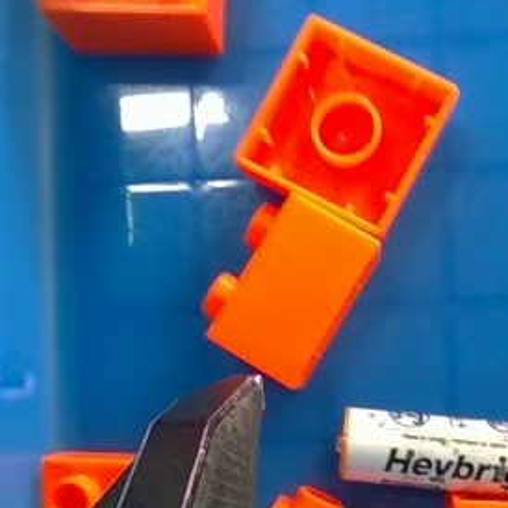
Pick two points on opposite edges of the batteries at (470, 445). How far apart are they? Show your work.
Actual size: about 1.3 cm
Endpoints: (466, 491), (473, 419)
Size in the image = sqrt((473 - 466)^2 + (491 - 419)^2) = 72 px
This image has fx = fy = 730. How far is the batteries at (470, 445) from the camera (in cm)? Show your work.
Depth = focal length * actual size / size in the image = 730 * 1.3 / 72 = 13.2 cm
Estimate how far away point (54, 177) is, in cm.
14.7
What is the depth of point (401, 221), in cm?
14.7
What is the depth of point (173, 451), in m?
0.077
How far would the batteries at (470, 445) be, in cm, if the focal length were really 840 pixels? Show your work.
Depth = focal length * actual size / size in the image = 840 * 1.3 / 72 = 15.2 cm
